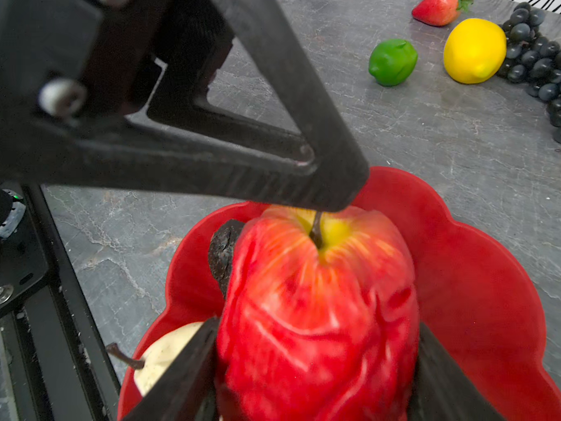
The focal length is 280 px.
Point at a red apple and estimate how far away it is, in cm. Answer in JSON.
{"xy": [317, 334], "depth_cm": 6.2}
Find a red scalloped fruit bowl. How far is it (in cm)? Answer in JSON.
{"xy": [479, 303], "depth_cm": 19.1}
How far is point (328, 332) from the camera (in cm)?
6.1
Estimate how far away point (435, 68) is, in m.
0.386
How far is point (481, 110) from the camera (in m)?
0.335
